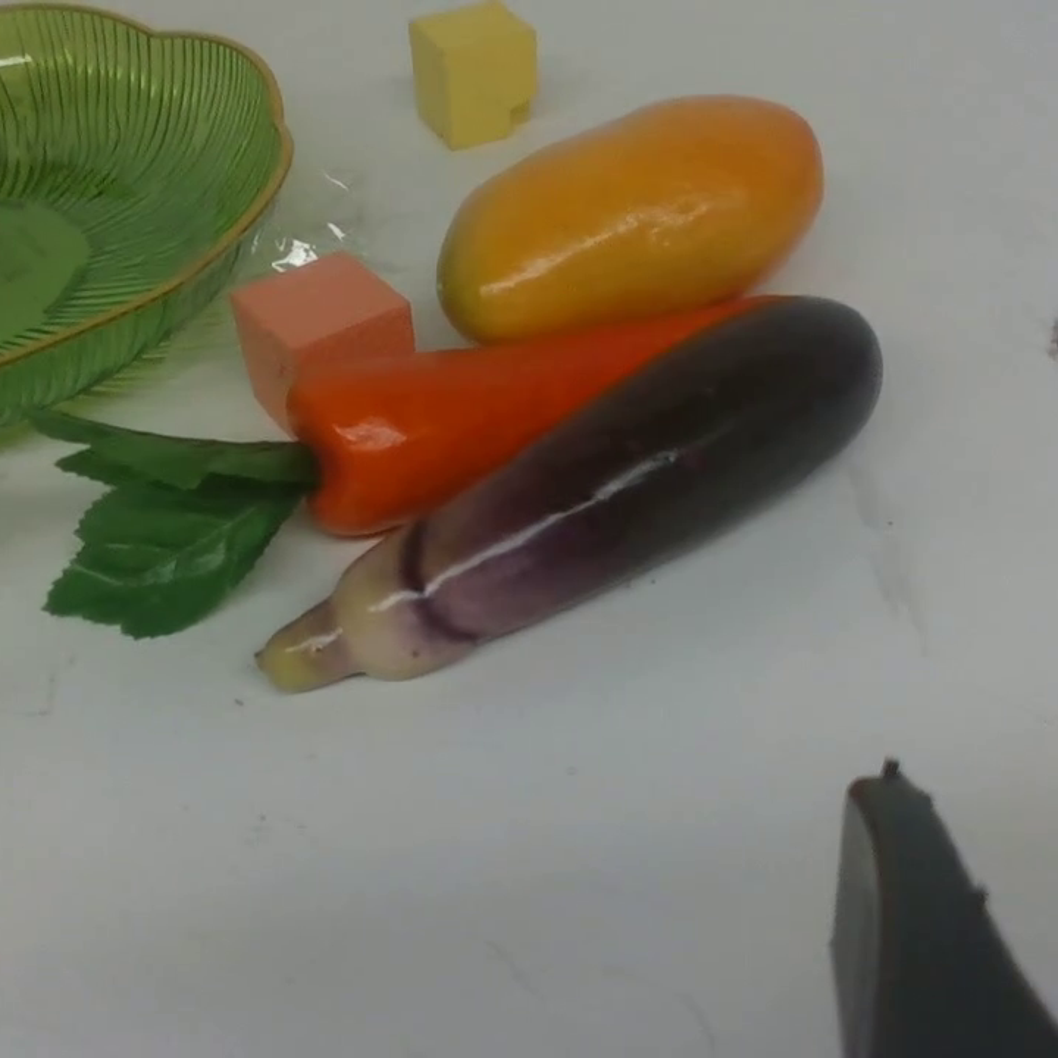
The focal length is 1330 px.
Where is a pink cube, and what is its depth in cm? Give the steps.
Position in the image: (324, 313)
Edges: (249, 371), (383, 281)
Apparent size = sqrt((383 - 249)^2 + (371 - 281)^2) = 161 px
Actual size ≈ 4.4 cm
Depth = focal length * actual size / apparent size = 1330 * 4.4 / 161 = 36.3 cm
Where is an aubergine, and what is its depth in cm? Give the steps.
Position in the image: (714, 428)
Edges: (284, 690), (873, 330)
Apparent size = sqrt((873 - 284)^2 + (690 - 330)^2) = 690 px
Actual size ≈ 16.4 cm
Depth = focal length * actual size / apparent size = 1330 * 16.4 / 690 = 31.6 cm
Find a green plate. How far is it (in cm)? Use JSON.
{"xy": [36, 152], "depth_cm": 48.2}
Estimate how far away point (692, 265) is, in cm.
35.4
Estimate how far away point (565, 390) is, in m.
0.32
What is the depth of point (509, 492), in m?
0.29
